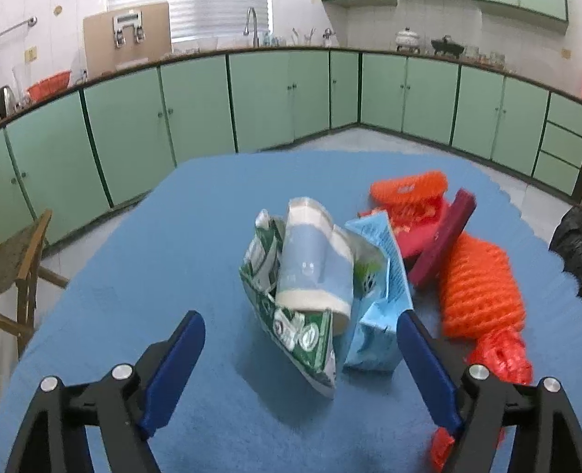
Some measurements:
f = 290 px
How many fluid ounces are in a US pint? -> There are 16 US fluid ounces in a US pint.
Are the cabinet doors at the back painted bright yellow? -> No, they're pale green.
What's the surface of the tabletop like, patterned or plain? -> Plain, solid blue
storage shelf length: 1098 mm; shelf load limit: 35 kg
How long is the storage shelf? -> The storage shelf is 1098 mm long.
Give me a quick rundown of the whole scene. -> A black gripper reaches over a blue table with a heap of packets and containers in pale blue, green and white, red and orange. Behind it is a kitchen area with a long curved counter and cabinets, and part of a wooden chair shows at the left edge.
Tell me how far into the scene the spot at pixel (287, 68) sits, measured from the camera. Answer in centimetres. A rough figure will do. Write numbers in words. -> One hundred seventy-seven centimetres.
Camera-to-blue mat at pixel (215, 438) range? Answer in centimetres. A rough figure will do. Write numbers in words. -> Thirteen centimetres.
